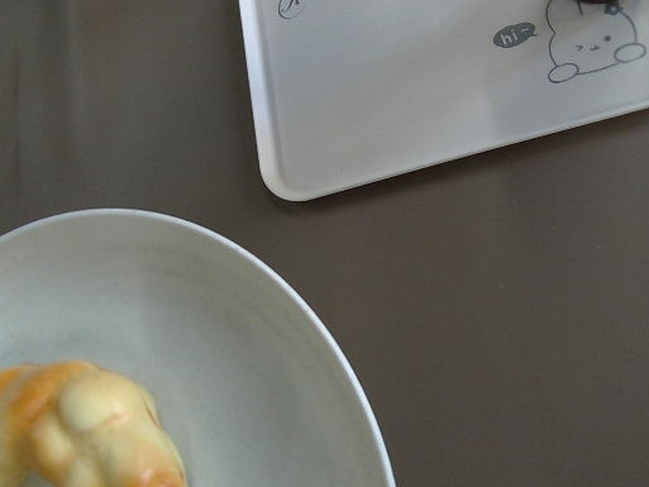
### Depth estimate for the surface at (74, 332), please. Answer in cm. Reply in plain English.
The distance between the lens and the surface at (74, 332) is 21.8 centimeters.

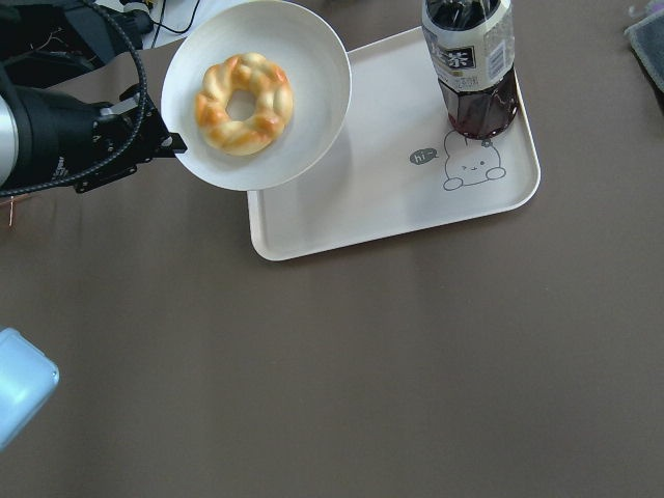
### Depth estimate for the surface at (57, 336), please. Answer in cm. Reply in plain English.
The distance between the lens and the surface at (57, 336) is 63.6 centimeters.

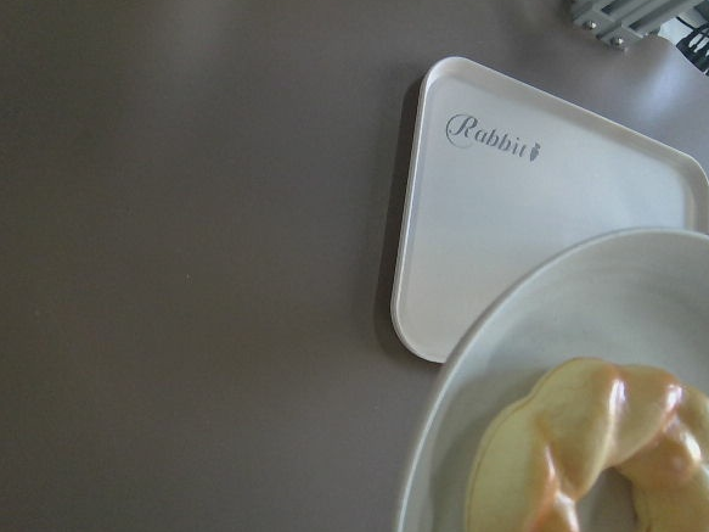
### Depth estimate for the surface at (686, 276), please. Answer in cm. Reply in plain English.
The distance between the lens and the surface at (686, 276) is 21.2 centimeters.

